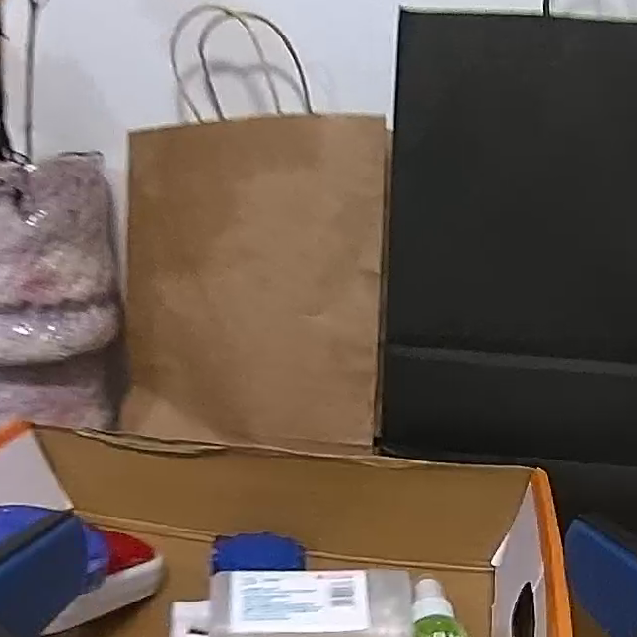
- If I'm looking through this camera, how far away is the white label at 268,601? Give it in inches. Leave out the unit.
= 11.1
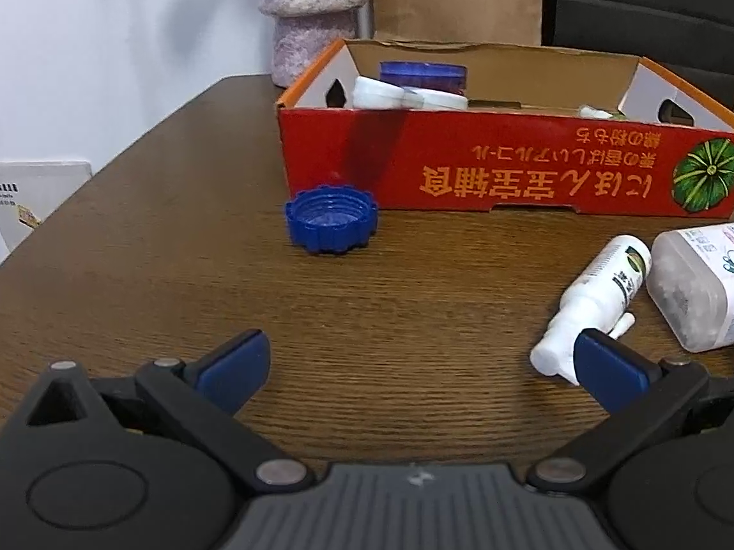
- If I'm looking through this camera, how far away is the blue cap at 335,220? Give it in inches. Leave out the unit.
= 10.5
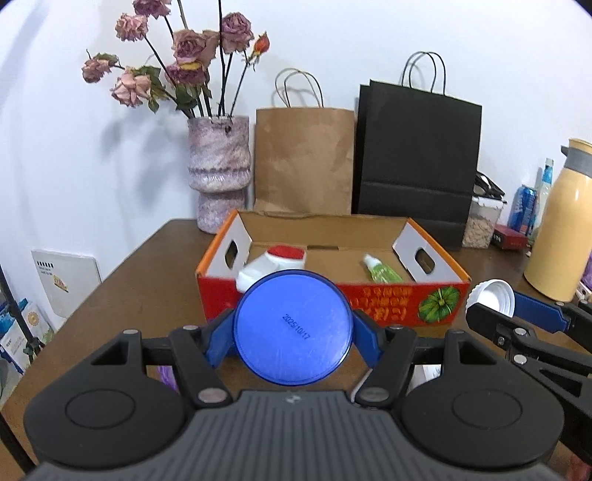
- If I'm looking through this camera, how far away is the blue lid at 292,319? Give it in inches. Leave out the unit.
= 5.4
